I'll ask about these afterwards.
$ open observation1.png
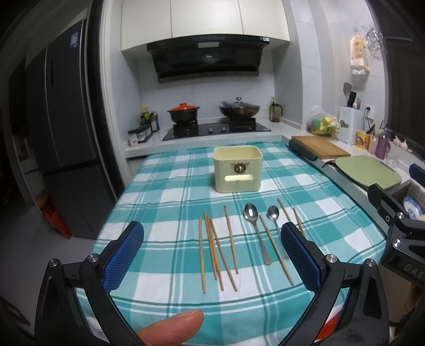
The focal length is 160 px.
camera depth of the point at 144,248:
37 centimetres
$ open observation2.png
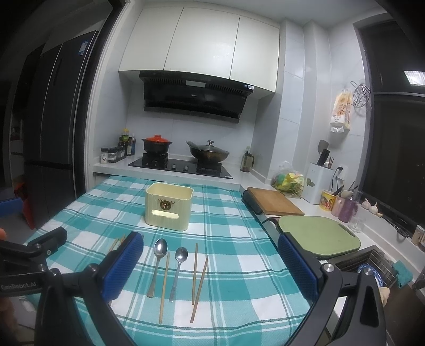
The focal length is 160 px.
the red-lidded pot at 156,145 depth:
115 centimetres
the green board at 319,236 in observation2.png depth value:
49 centimetres
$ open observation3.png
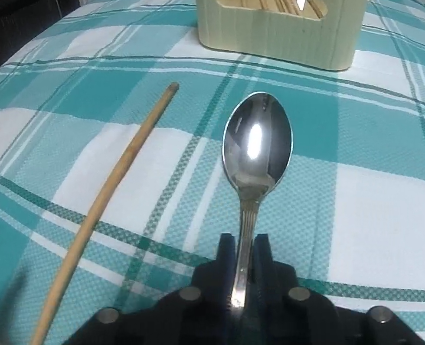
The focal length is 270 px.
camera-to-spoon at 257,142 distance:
15 centimetres
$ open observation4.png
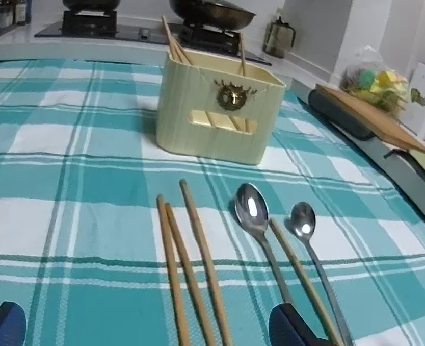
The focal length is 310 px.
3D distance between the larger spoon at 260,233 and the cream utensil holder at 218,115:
17 centimetres
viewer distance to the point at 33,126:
40 centimetres
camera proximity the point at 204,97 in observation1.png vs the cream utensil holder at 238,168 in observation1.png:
the cream utensil holder at 238,168 in observation1.png
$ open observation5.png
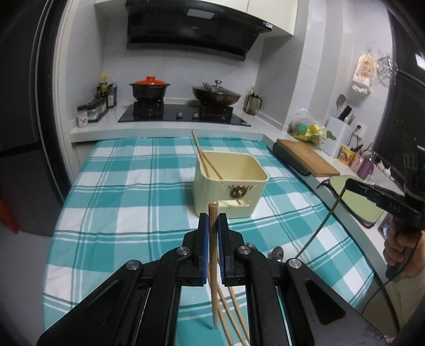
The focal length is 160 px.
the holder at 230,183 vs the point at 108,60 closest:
the holder at 230,183
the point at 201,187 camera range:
35 centimetres
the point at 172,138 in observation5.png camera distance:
73 centimetres
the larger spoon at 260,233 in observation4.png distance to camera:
32 centimetres
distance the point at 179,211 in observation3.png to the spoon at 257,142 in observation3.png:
6 centimetres
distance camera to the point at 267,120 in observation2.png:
122 centimetres
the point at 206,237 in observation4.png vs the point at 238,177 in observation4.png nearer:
the point at 206,237 in observation4.png
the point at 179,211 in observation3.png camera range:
14 centimetres
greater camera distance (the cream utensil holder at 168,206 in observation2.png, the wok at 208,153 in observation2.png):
the wok
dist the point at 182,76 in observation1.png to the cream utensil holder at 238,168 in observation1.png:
112 centimetres
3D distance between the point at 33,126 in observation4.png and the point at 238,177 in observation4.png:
30 centimetres
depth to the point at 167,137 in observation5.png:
73 centimetres
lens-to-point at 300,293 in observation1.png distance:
22 centimetres
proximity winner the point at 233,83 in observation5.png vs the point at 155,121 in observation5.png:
the point at 155,121 in observation5.png
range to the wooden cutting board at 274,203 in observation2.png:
73 centimetres
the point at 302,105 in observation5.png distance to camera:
92 centimetres
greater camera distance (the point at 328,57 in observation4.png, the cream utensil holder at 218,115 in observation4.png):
the point at 328,57 in observation4.png
